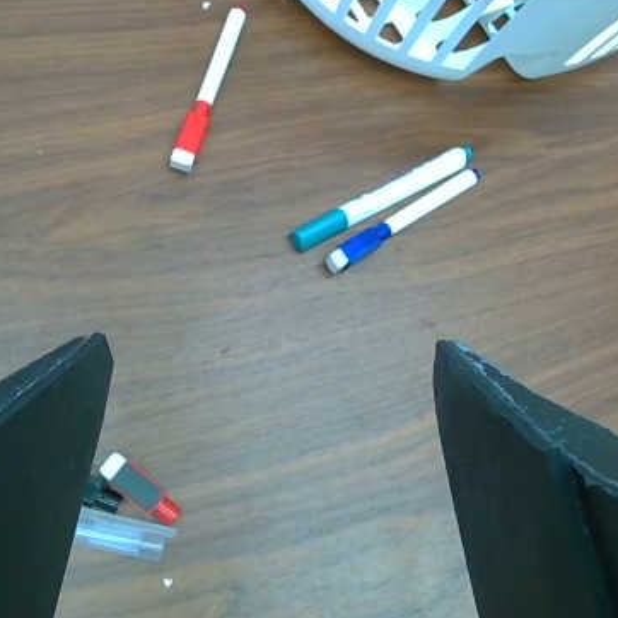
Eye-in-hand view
1. how far is the red cap at (192,137) in front of gripper along the direction its pointing
In metres, please. Reply in plain English.
The remaining forward travel before the fingers are even with the red cap at (192,137) is 0.195 m.
2. How far does the loose red-and-black cap at (140,487) sit from the gripper fingertips (metres)? Reply in plain English.
The gap from the gripper tips to the loose red-and-black cap at (140,487) is around 0.179 m.
3. You're trying to reach the teal cap at (313,233). Move left or right? Reply in plain English.
The teal cap at (313,233) lies to the gripper's right.
4. Exercise: find the lateral displacement from the fingertips to the blue cap at (357,251). In metres, please. Reply in plain English.
The lateral shift required before the jaws line up with the blue cap at (357,251) is 0.036 m right.
5. Robot self-check: advance 0.37 m in gripper direction; still short of the teal cap at (313,233)?
nope
6. Tell me the sideways distance I'd have to cover to line up with the red cap at (192,137). In metres, please. Reply in plain English.
The left-right offset of the red cap at (192,137) with respect to the end effector is 0.051 m left.
